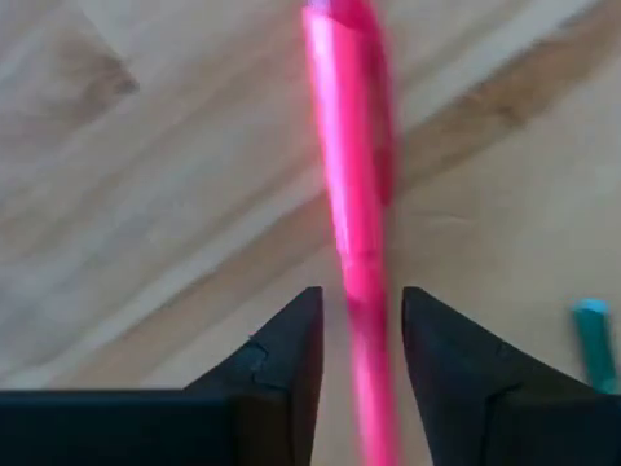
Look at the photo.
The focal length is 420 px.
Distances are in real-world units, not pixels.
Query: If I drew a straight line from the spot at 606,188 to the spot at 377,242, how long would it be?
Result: 6.9 centimeters
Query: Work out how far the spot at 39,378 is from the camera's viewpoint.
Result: 11.7 centimeters
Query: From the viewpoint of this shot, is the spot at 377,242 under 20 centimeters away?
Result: yes
